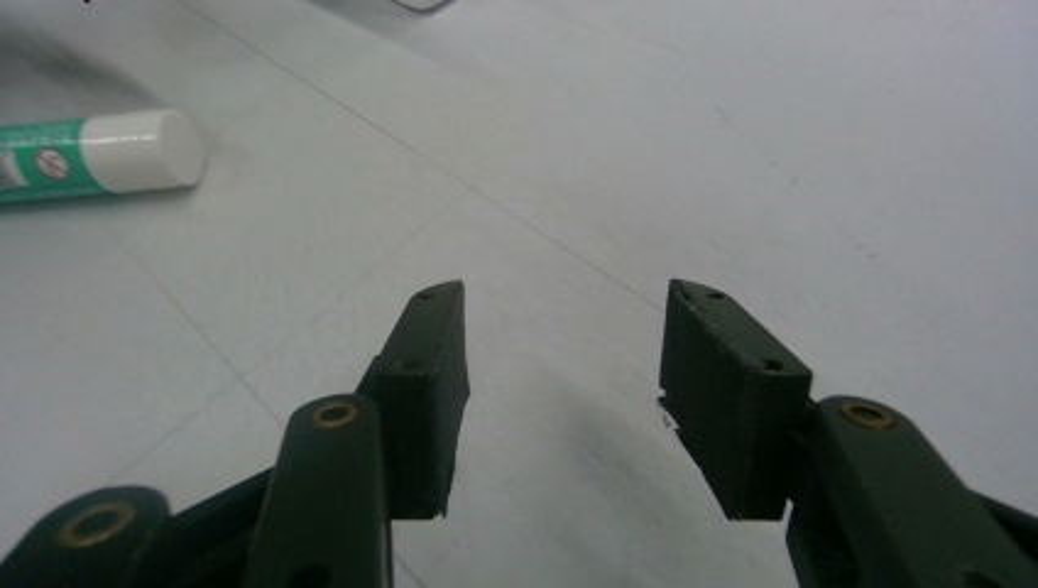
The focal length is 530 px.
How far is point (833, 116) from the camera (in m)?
0.194
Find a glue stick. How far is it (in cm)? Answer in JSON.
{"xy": [99, 153], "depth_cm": 16.9}
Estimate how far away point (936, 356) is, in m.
0.142
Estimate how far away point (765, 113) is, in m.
0.196
